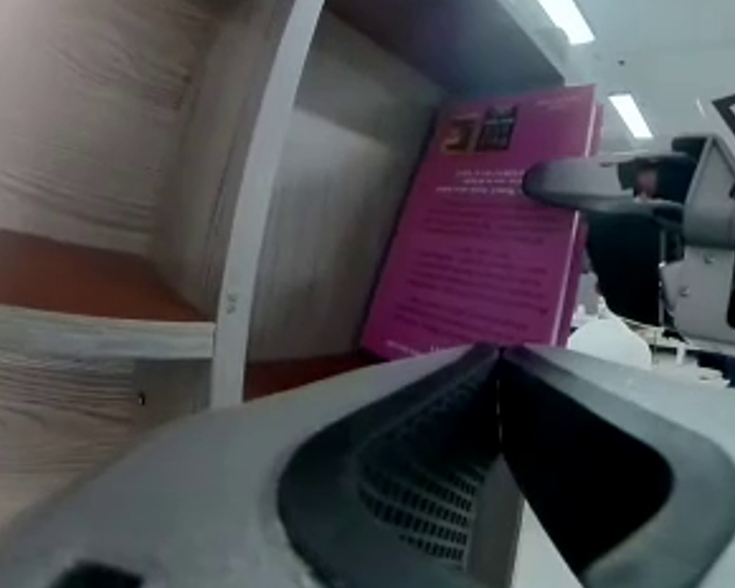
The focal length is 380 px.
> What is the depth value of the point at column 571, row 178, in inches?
7.9 inches.
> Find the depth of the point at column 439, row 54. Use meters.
0.284 meters.
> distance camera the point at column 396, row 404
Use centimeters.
9.1 centimeters.
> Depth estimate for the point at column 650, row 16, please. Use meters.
1.673 meters.
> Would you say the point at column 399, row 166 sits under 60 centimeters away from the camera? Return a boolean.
True
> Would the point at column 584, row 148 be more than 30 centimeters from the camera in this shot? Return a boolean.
False
